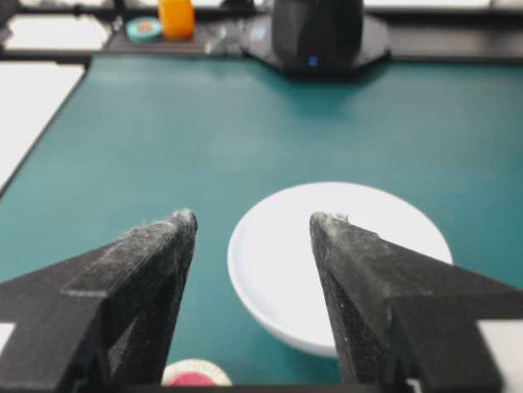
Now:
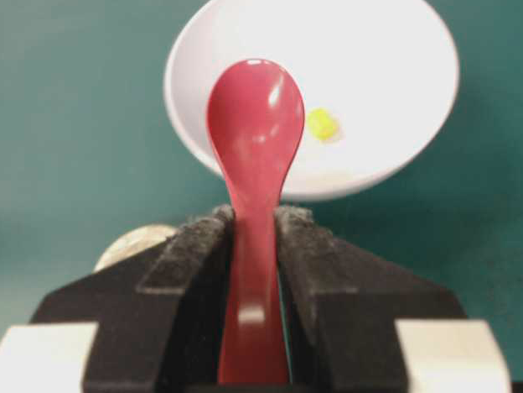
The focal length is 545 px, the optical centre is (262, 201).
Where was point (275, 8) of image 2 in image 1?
[321, 209]
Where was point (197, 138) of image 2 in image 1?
[249, 291]
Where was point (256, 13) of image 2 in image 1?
[305, 210]
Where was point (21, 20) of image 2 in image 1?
[120, 189]
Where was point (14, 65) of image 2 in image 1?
[108, 221]
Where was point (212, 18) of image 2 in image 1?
[273, 208]
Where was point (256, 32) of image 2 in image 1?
[303, 224]
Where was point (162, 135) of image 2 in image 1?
[215, 291]
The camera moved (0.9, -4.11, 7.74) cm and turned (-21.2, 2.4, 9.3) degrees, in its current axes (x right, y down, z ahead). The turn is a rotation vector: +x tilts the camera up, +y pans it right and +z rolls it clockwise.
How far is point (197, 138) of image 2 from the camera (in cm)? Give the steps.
In image 1: (249, 291)
Lens distortion: small
Without the rotation = (249, 291) rotated by (21.2, -2.4, -9.3) degrees = (224, 91)
Shift in y = 91 − 138 = -47 px
Pixels from centre = 91 − 201 = -110 px
Depth = (focal length × move down − pixels from centre × move ahead) ÷ shift = (545 × (-4.11) − (-110) × 7.74) ÷ (-47) = (-2239.95 − (-851.4)) ÷ (-47) = -1388.55 ÷ (-47) = 29.5 cm
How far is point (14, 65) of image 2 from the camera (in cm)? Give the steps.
In image 1: (108, 221)
Lens distortion: small
Without the rotation = (108, 221) rotated by (21.2, -2.4, -9.3) degrees = (63, 41)
Shift in x = 63 − 14 = 49 px
Pixels from centre = 63 − 262 = -199 px
Depth = (focal length × move right − pixels from centre × move ahead) ÷ shift = (545 × 0.9 − (-199) × 7.74) ÷ 49 = (490.5 − (-1540.26)) ÷ 49 = 2030.76 ÷ 49 = 41.4 cm
